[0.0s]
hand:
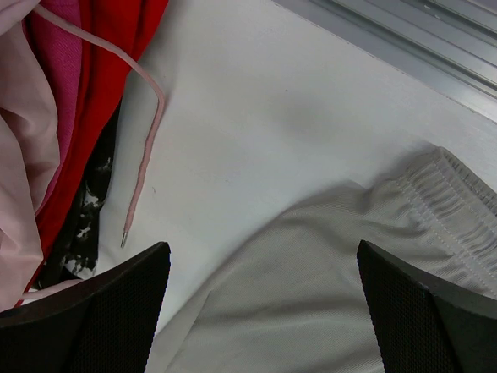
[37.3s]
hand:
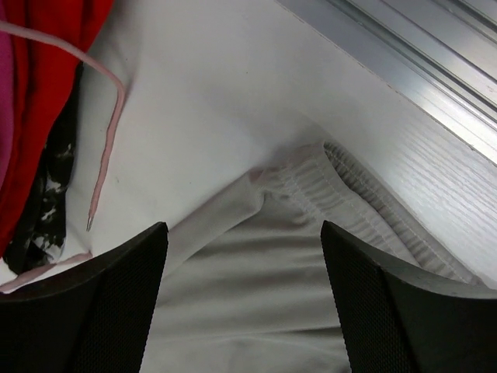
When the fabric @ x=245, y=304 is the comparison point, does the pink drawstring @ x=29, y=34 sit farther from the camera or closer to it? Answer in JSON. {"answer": "closer"}
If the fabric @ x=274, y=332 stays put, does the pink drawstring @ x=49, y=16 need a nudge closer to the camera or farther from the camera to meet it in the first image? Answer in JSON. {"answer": "farther"}
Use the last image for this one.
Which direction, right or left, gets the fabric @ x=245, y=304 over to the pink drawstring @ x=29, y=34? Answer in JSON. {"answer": "left"}
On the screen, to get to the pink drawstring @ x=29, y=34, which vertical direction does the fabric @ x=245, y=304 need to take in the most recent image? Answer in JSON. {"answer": "up"}
